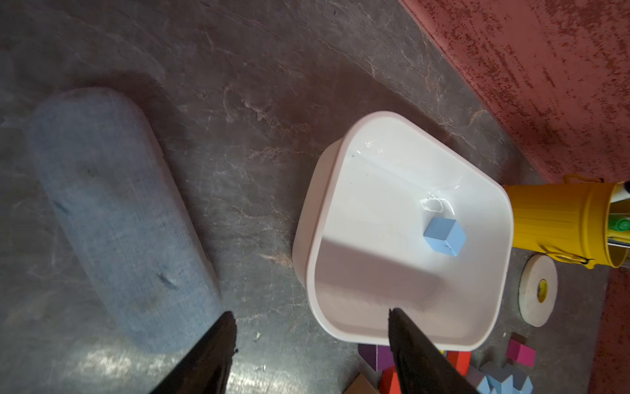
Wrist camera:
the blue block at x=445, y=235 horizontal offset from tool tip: 6.1 inches to the right.
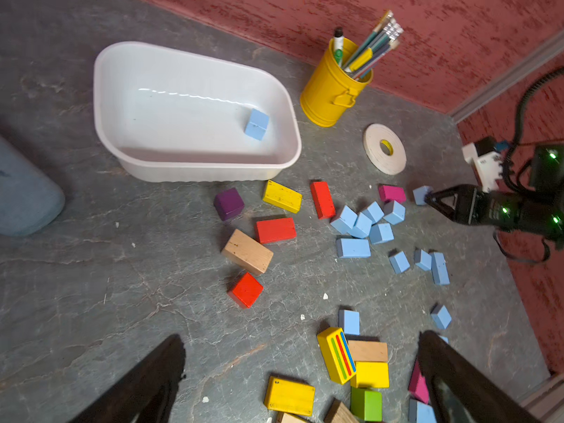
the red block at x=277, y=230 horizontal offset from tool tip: 1.4 inches to the left.
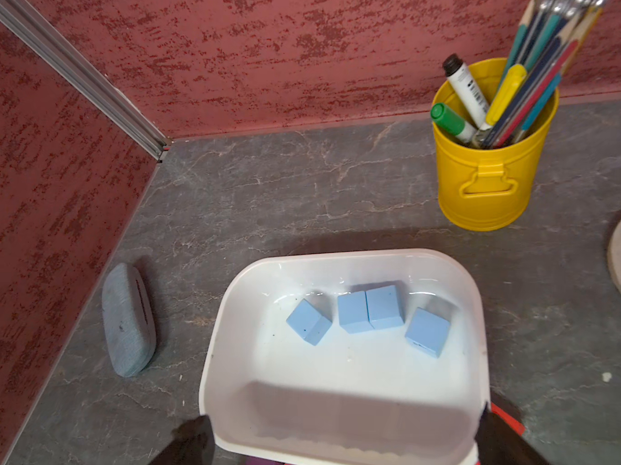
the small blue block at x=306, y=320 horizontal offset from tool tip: 1.5 inches to the left.
